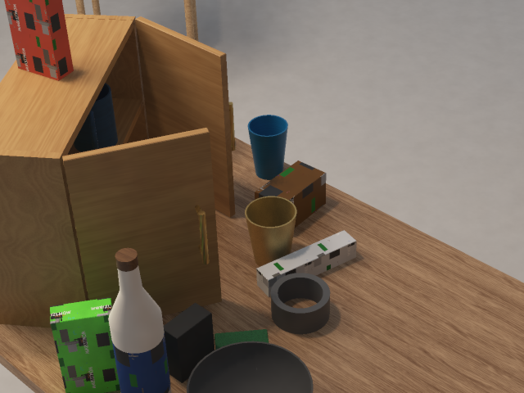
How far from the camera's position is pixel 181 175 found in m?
1.495

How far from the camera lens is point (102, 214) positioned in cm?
149.1

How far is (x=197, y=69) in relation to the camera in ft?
5.625

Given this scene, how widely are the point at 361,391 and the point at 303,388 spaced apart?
10.1 cm

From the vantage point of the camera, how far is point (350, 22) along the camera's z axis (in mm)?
4111

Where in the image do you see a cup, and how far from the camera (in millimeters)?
[270,237], 1684 millimeters

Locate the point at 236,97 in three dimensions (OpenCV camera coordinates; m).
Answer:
(-0.097, -0.374, 3.649)

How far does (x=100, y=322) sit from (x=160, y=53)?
1.853 ft

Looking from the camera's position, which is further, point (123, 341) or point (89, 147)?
point (89, 147)

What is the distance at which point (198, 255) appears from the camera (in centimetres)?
159.9

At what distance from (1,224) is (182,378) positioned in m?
0.371

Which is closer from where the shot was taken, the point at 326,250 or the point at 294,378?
the point at 294,378

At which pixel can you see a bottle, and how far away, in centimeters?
[137, 332], 135.7 centimeters

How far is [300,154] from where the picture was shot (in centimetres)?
333.3

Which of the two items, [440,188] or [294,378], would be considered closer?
[294,378]

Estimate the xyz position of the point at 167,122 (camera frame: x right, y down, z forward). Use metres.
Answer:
(-0.181, -0.142, 1.861)

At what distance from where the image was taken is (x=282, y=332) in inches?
63.54

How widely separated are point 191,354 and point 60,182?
33.5 centimetres

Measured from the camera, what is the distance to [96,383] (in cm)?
150.3
